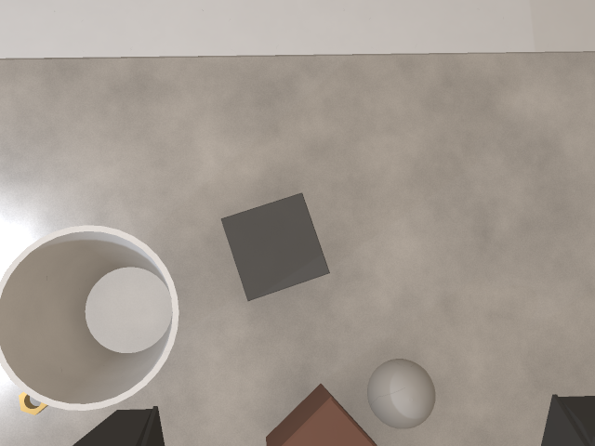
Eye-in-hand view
| distance camera to the cup located at column 85, row 318 | 35 cm |
| the nut located at column 29, row 406–the cup located at column 85, row 318 distance | 6 cm |
| direct distance the cube located at column 274, row 246–the ball located at column 401, row 393 | 12 cm |
